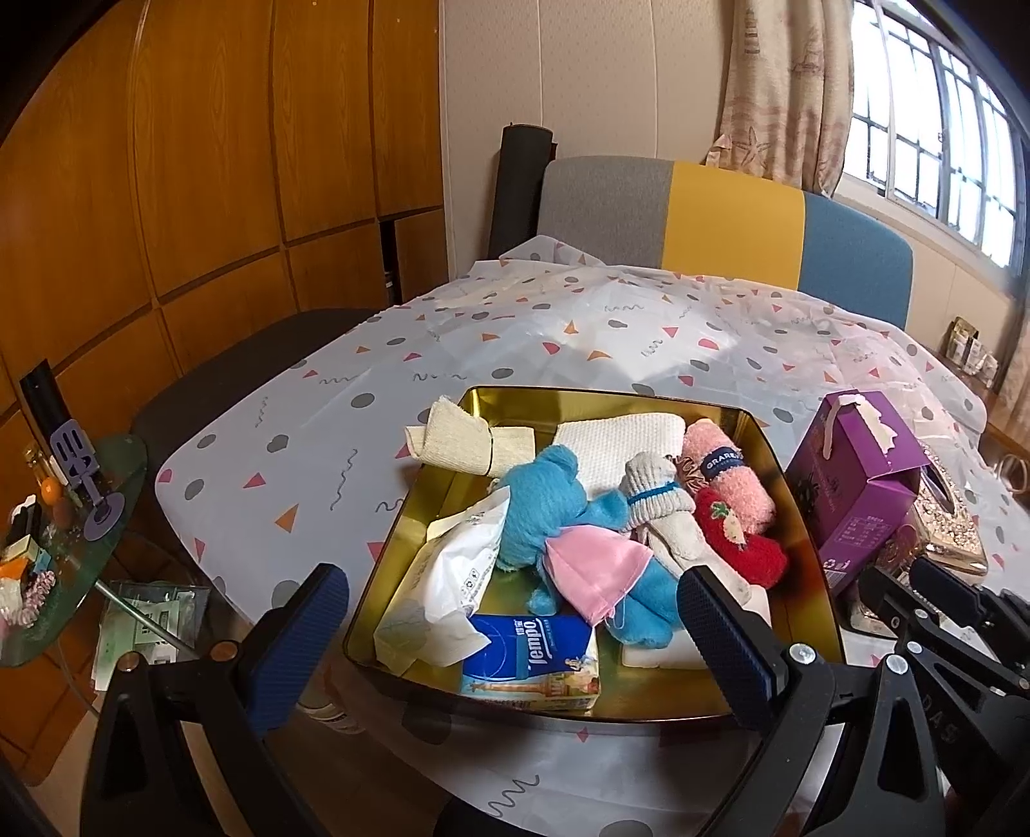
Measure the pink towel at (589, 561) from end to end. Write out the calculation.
Physical size ~ 4.9 cm
Opposite edges: (563, 596), (614, 531)
Apparent size = sqrt((614 - 563)**2 + (596 - 531)**2) = 83 px
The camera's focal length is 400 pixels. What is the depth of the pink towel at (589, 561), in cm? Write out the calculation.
Depth = focal length * physical size / apparent size = 400 * 4.9 / 83 = 23.6 cm
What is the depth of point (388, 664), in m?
0.203
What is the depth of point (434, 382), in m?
0.482
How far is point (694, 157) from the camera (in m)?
0.882
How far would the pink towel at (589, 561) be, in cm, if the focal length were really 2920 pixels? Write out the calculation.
Depth = focal length * physical size / apparent size = 2920 * 4.9 / 83 = 172.4 cm
